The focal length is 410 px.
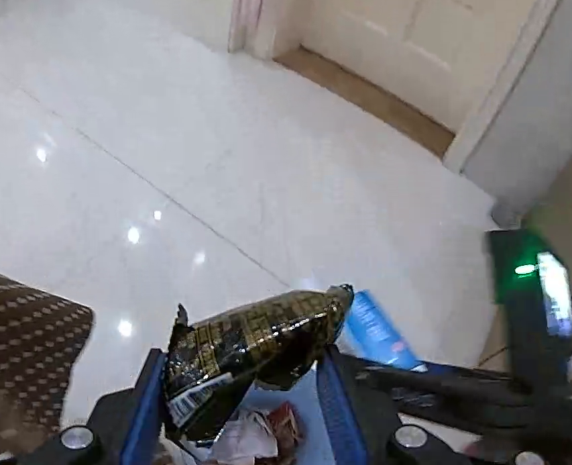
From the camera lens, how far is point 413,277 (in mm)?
1053

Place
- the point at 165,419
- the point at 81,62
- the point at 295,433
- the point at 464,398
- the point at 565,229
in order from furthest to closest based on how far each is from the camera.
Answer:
the point at 81,62, the point at 565,229, the point at 295,433, the point at 464,398, the point at 165,419

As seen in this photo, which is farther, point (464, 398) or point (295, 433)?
point (295, 433)

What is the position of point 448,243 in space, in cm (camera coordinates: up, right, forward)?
(-2.7, 48.6, 116.4)

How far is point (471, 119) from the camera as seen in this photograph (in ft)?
4.140

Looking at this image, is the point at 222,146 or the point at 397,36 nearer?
the point at 222,146

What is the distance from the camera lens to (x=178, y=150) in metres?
1.150

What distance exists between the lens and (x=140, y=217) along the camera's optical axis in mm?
980

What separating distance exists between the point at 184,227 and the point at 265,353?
0.921m

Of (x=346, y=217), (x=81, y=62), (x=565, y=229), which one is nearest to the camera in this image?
(x=565, y=229)

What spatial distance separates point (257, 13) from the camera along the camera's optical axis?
4.690ft

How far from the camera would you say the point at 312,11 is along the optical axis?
1.570 metres

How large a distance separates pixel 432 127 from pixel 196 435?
1645 millimetres

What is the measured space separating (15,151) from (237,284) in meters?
0.791

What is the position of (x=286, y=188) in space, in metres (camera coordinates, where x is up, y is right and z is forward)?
(0.121, 0.003, 1.143)

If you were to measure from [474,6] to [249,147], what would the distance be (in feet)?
3.151

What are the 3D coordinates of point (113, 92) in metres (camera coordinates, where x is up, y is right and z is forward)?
(0.490, -0.578, 1.273)

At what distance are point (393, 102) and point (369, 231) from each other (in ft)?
2.426

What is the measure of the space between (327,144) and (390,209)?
29.8cm

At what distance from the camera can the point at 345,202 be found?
116.2cm

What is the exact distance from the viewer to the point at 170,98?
1.304 meters

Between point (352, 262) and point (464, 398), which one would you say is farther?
point (352, 262)

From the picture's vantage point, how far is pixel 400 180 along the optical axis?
128.1 cm
